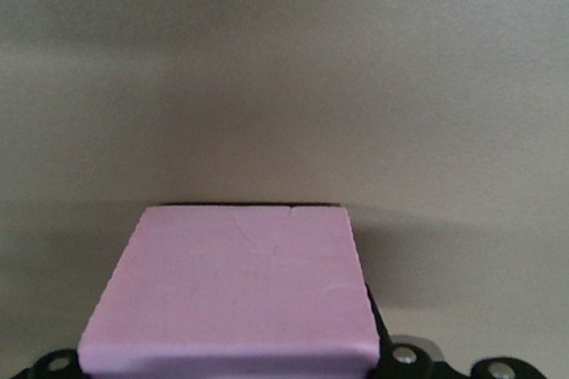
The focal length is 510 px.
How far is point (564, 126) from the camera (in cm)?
14.7
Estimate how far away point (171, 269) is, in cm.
12.6
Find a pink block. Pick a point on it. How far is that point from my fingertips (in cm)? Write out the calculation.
Where the fingertips would meet: pixel (246, 303), depth ≈ 16.4 cm
Pink block: pixel (231, 323), depth ≈ 10.8 cm
Forward = object depth − fingertip depth = 10.8 − 16.4 = -5.6 cm
Right of the fingertips ≈ 0.1 cm
Down from the fingertips ≈ -1.6 cm
Total distance = √(forward² + right² + down²) = √((-5.6)² + 0.1² + (-1.6)²) = 5.8 cm
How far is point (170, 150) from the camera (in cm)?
15.3
